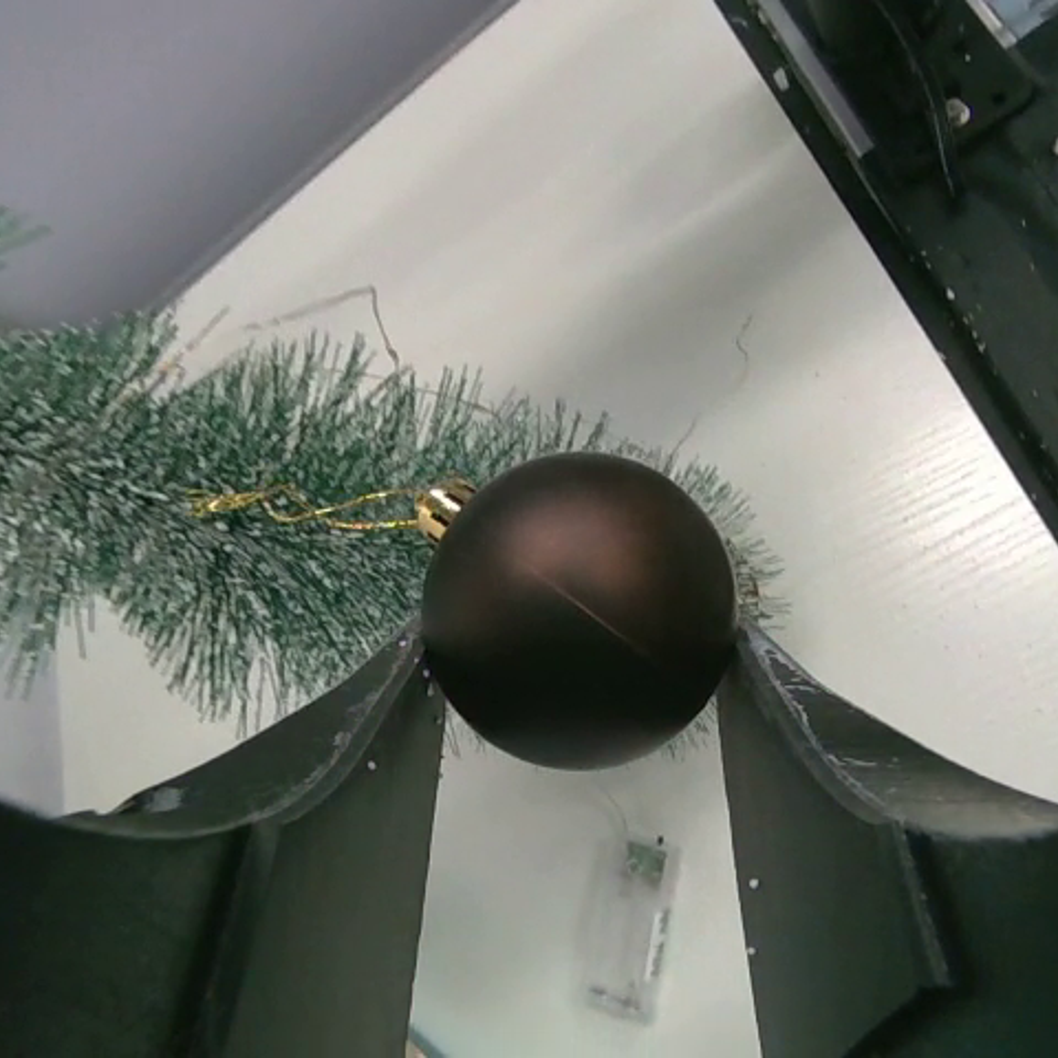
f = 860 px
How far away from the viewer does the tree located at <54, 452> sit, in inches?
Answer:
7.7 in.
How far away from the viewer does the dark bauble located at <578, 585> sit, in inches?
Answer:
4.7 in.
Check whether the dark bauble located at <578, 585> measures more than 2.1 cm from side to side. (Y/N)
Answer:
Y.
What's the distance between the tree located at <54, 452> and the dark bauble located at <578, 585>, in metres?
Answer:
0.146 m.
